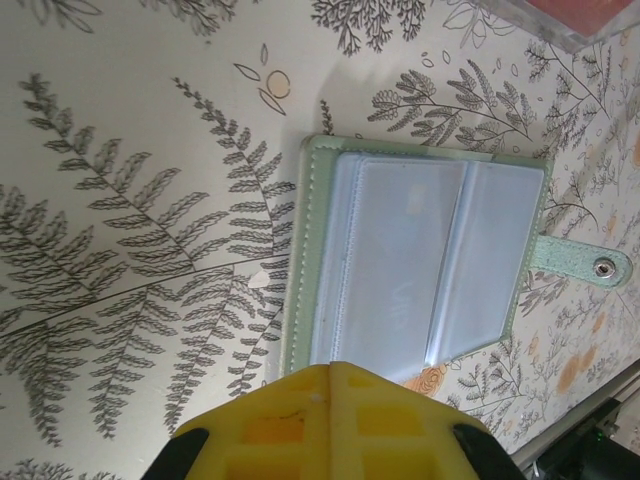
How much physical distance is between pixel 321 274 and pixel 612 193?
26.9 cm

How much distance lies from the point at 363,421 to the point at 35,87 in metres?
0.09

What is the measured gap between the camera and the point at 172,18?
89mm

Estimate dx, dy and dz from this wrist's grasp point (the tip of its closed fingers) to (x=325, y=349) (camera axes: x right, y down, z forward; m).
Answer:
(-0.001, 0.004, 0.043)

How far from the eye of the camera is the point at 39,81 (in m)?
0.08

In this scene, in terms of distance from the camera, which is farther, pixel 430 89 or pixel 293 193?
pixel 430 89

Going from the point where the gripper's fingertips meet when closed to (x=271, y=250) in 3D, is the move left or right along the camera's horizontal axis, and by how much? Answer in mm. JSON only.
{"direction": "left", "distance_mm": 18}

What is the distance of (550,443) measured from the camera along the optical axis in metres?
0.37

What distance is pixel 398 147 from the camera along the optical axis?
136mm

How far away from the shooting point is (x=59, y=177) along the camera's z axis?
8.5 cm

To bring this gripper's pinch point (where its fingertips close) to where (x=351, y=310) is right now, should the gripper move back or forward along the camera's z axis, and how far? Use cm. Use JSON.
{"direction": "forward", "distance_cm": 4.4}

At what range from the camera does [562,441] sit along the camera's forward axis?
0.39 meters

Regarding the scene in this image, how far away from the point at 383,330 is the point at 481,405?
0.15 m

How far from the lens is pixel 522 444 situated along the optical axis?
32.5 cm

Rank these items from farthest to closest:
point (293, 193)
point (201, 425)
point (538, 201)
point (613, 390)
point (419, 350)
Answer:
point (613, 390)
point (538, 201)
point (419, 350)
point (293, 193)
point (201, 425)

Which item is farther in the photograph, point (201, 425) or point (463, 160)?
point (463, 160)

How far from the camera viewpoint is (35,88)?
0.08m

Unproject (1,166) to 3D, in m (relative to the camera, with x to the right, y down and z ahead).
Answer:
(-0.065, -0.015, 0.078)

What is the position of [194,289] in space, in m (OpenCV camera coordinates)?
(-0.037, 0.014, 0.111)

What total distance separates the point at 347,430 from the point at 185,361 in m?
0.07

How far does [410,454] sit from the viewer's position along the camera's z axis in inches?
2.31

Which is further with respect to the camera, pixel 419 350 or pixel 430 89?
pixel 419 350

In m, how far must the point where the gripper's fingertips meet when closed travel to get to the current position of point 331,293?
0.04

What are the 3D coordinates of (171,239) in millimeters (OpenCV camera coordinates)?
(-40, 0, 103)

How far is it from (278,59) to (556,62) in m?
0.16

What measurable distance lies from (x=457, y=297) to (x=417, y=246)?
0.159ft

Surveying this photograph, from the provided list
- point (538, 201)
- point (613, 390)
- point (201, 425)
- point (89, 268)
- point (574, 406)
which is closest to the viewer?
point (201, 425)
